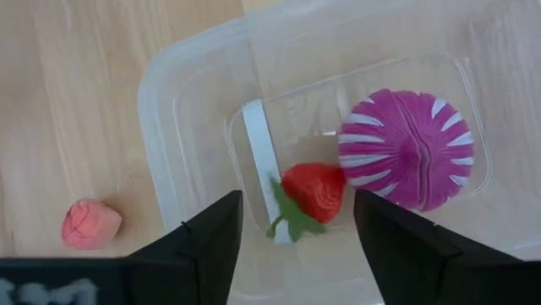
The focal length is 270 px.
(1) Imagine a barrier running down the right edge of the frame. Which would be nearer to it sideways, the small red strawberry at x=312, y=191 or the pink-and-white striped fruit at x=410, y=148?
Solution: the pink-and-white striped fruit
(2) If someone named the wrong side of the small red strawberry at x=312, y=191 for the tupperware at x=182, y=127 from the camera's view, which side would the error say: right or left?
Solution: right
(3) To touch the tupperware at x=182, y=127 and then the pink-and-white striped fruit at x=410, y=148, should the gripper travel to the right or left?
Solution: right
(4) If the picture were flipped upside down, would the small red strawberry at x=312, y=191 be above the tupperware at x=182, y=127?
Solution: yes
